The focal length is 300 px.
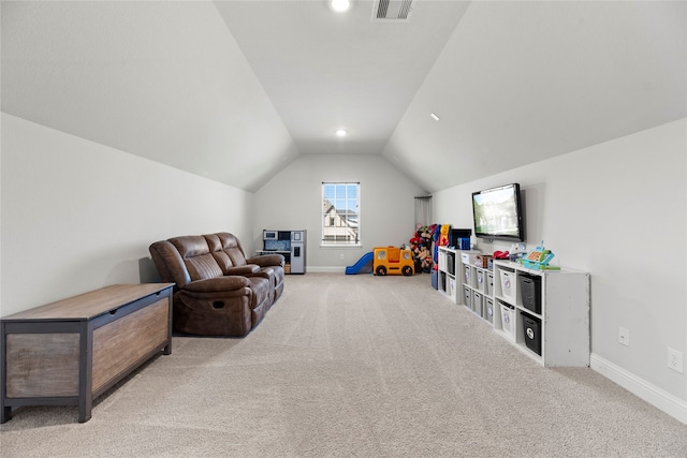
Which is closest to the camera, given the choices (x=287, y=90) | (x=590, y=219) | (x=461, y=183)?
(x=590, y=219)

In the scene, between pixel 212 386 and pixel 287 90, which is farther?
pixel 287 90

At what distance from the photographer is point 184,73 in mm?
2600

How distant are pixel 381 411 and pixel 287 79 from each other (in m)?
3.37

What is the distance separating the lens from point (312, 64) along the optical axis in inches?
123

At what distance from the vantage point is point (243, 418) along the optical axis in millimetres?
1849

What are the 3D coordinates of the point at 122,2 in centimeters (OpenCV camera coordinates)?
(-130, -134, 179)

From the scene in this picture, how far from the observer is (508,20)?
2.11 metres

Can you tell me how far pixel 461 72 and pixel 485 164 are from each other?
5.28 feet

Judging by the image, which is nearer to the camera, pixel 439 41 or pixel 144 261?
pixel 439 41

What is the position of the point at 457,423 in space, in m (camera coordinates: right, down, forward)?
(0.68, 1.16, 1.80)

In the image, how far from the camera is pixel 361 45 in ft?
9.14

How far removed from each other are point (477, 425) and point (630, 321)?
145cm

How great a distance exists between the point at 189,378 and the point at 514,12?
11.5ft

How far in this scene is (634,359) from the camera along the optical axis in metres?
2.16

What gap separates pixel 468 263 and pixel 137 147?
424 cm

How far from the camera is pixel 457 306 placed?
445 cm

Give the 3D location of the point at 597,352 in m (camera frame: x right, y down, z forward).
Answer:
(2.09, 1.01, 2.49)

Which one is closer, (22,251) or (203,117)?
(22,251)

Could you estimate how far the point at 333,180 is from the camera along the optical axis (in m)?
7.48

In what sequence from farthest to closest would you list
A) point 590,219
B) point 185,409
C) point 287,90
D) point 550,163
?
point 287,90 > point 550,163 > point 590,219 > point 185,409

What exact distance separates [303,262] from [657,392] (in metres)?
5.79

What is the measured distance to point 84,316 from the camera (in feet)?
5.89
